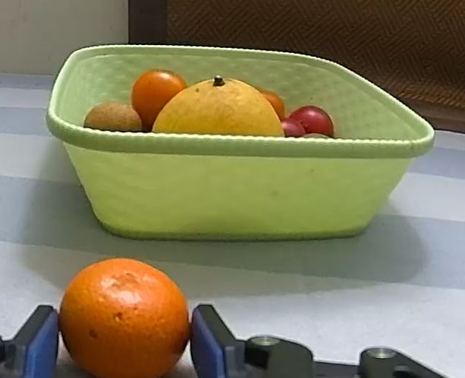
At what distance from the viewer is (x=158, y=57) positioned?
351mm

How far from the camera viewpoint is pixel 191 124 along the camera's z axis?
24.8cm

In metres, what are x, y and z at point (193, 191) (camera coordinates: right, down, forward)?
(-0.017, 0.001, 0.231)

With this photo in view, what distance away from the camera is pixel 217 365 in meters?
0.107

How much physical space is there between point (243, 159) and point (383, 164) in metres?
0.060

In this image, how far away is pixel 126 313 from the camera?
13.1 cm

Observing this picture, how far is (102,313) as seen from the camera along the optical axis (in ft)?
0.428

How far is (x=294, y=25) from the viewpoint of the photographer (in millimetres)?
469

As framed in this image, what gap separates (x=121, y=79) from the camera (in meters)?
0.349

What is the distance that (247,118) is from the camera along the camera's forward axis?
24.7 cm

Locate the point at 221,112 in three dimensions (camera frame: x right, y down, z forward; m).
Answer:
(-0.005, -0.035, 0.246)

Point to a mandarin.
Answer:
(123, 322)
